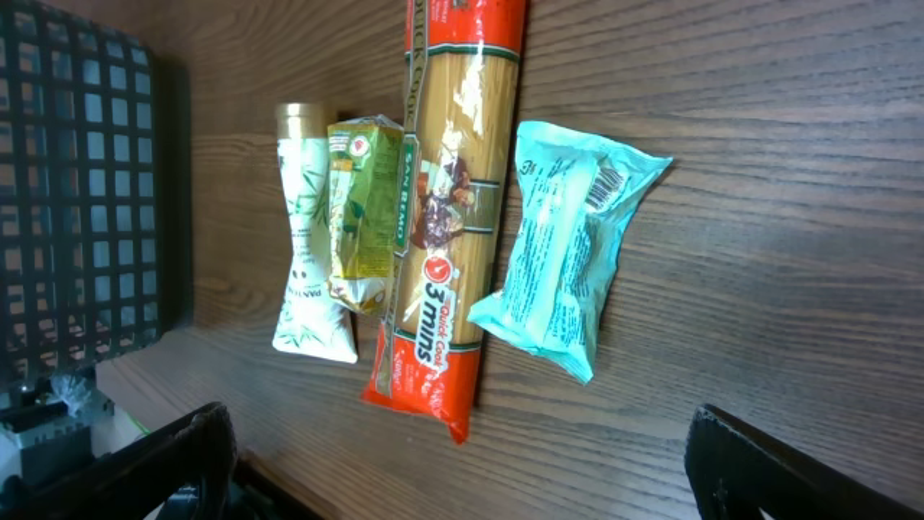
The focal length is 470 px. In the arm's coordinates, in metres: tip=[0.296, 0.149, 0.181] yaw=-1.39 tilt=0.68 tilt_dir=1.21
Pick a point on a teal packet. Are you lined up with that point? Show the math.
Teal packet: at (585, 175)
Going straight down, the gripper lands at: (661, 296)
Error right in the image ≈ -0.034 m
Error up in the image ≈ 0.064 m
Image right, in the arm's axes = (cos(yaw), sin(yaw)) = (cos(-1.39), sin(-1.39)) = (0.180, -0.984)
Image up, in the arm's axes = (-sin(yaw), cos(yaw)) = (0.984, 0.180)
Move = error right * image right + error up * image up = -0.034 * (0.180, -0.984) + 0.064 * (0.984, 0.180) = (0.057, 0.045) m
Target = tip + move = (0.296, 0.149) + (0.057, 0.045) = (0.353, 0.194) m
Length of the move = sqrt(0.057^2 + 0.045^2) = 0.073 m
Lined up (within 0.02 m)? 0.073 >= 0.02, so no
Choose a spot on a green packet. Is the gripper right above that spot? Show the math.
Green packet: at (364, 137)
Going straight down, the gripper lands at: (661, 296)
Error right in the image ≈ -0.186 m
Error up in the image ≈ 0.094 m
Image right, in the arm's axes = (cos(yaw), sin(yaw)) = (cos(-1.39), sin(-1.39)) = (0.180, -0.984)
Image up, in the arm's axes = (-sin(yaw), cos(yaw)) = (0.984, 0.180)
Move = error right * image right + error up * image up = -0.186 * (0.180, -0.984) + 0.094 * (0.984, 0.180) = (0.059, 0.200) m
Target = tip + move = (0.296, 0.149) + (0.059, 0.200) = (0.355, 0.349) m
Length of the move = sqrt(0.059^2 + 0.200^2) = 0.209 m
Lined up (within 0.02 m)? 0.209 >= 0.02, so no
